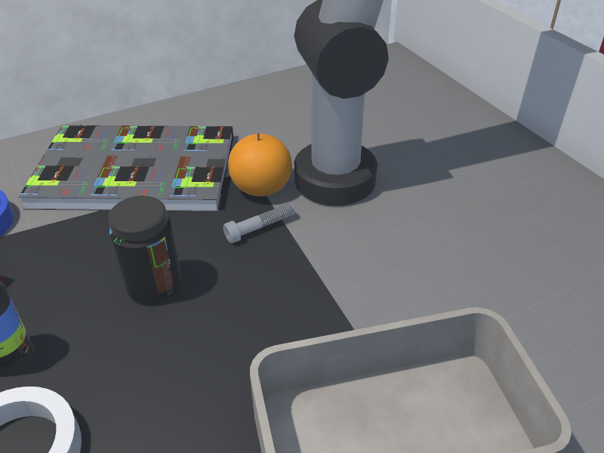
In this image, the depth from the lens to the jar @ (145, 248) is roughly 59 cm.
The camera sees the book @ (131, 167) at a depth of 80 cm.
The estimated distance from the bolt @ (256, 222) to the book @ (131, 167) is 20 cm.
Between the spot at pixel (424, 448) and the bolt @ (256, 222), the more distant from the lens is the bolt @ (256, 222).
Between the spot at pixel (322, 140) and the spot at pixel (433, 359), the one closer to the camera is the spot at pixel (433, 359).
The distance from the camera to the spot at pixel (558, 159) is 84 cm.
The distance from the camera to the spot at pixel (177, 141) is 85 cm.
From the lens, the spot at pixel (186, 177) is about 79 cm away.
